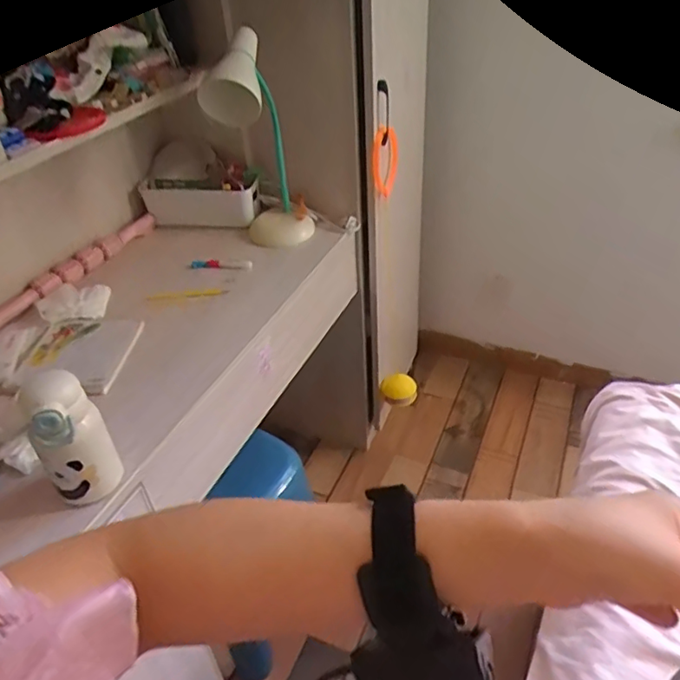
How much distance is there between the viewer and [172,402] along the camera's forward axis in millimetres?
926

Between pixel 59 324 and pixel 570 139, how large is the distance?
1774 mm

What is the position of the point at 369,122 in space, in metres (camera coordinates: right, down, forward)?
(0.059, -0.427, 1.142)

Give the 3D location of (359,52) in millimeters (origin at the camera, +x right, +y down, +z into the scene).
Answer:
(35, -518, 1045)

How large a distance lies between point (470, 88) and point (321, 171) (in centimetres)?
84.3

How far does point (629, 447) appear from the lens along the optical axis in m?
1.02

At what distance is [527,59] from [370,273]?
98.5 centimetres

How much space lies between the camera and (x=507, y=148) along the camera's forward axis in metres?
1.97

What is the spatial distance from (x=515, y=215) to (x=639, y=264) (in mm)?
637

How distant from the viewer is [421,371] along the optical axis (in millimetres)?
1988

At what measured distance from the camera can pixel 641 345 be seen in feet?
8.11

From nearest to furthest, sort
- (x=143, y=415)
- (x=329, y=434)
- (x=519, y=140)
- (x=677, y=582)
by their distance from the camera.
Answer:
(x=677, y=582) < (x=143, y=415) < (x=329, y=434) < (x=519, y=140)

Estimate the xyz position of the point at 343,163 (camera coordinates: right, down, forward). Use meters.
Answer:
(0.006, -0.364, 1.197)

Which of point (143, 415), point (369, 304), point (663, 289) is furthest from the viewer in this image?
point (663, 289)

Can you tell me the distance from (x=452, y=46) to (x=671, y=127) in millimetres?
942

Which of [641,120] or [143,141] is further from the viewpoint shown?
[641,120]

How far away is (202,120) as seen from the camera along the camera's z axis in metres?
1.12

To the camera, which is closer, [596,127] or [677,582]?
[677,582]

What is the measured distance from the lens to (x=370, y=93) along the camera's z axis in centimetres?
110.2

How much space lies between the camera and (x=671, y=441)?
3.336ft

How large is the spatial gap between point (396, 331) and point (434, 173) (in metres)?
0.57

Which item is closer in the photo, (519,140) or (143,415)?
(143,415)

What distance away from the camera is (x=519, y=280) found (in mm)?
2204
